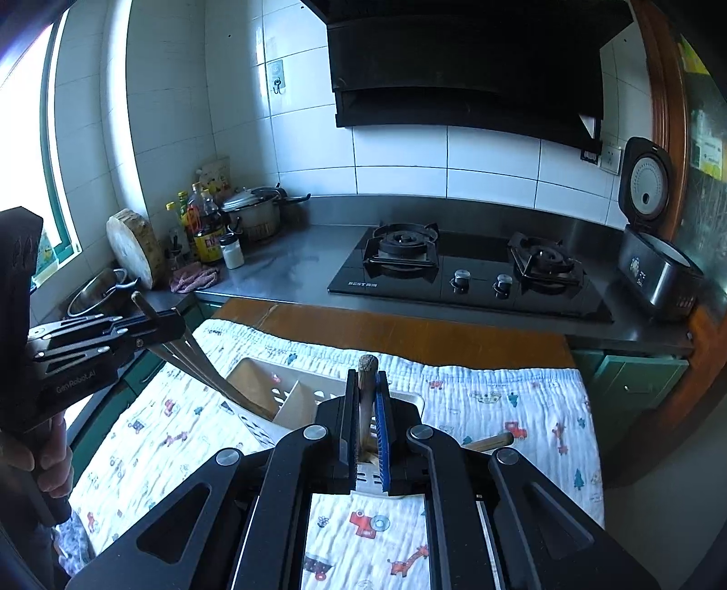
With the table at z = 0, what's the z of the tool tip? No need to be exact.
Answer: 24 cm.
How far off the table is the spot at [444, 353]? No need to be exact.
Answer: 0 cm.
